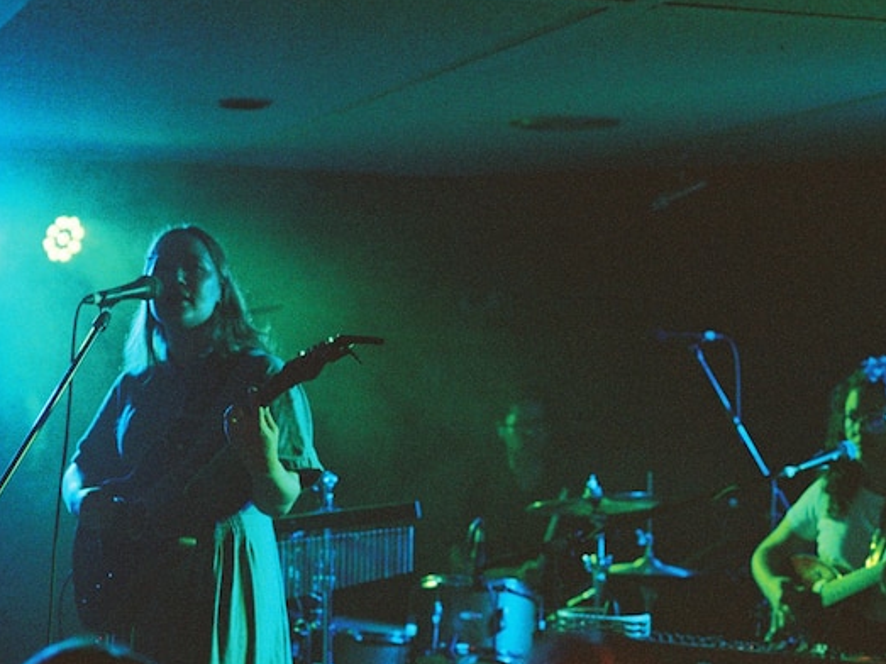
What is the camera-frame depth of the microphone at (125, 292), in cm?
442.6
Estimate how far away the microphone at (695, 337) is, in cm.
750.2
